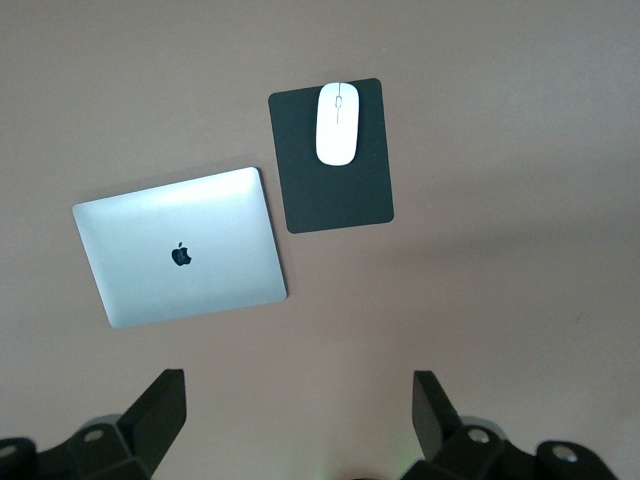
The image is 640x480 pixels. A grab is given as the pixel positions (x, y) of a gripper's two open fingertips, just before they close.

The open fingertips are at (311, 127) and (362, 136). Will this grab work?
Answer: Yes

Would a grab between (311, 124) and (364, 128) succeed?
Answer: Yes

